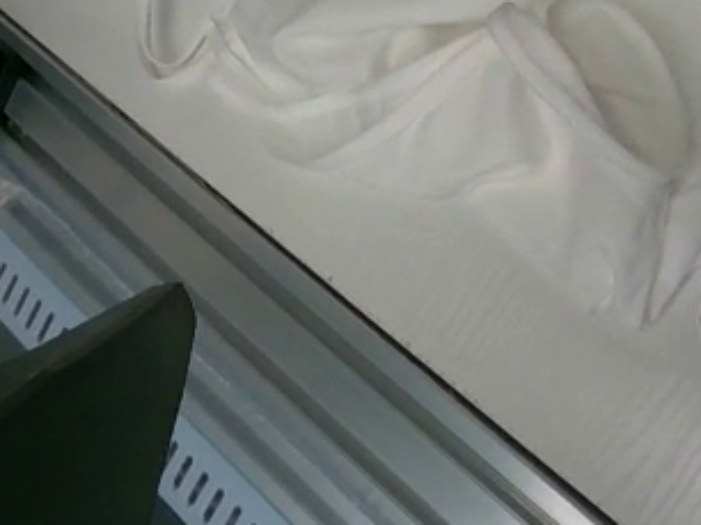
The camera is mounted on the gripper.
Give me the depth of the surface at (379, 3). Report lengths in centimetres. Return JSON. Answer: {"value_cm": 35.2}
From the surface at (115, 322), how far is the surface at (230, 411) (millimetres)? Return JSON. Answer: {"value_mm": 287}
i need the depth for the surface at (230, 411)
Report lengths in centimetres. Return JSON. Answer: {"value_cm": 40.9}
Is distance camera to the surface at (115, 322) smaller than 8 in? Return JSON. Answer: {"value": true}
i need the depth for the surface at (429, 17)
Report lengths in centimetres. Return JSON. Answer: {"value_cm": 34.1}
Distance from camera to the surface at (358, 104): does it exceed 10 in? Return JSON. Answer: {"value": true}
